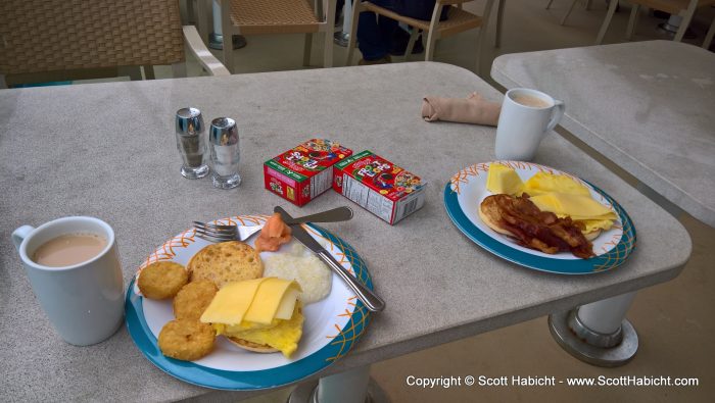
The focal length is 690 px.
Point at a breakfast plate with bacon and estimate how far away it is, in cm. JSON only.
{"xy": [540, 216], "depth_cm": 80.5}
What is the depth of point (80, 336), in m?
0.632
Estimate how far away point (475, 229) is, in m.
0.795
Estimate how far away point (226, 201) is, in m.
0.834
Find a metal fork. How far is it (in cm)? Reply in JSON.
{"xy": [248, 232], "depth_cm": 76.1}
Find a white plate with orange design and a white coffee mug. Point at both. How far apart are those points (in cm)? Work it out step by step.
White plate with orange design: pixel (245, 364), depth ≈ 62.4 cm
White coffee mug: pixel (76, 284), depth ≈ 59.7 cm
Gap in the image plane ≈ 16.1 cm
Depth gap = 62.4 - 59.7 = 2.7 cm
Distance = √(gap in the image plane² + depth gap²) = √(16.1² + 2.7²) = 16.3 cm
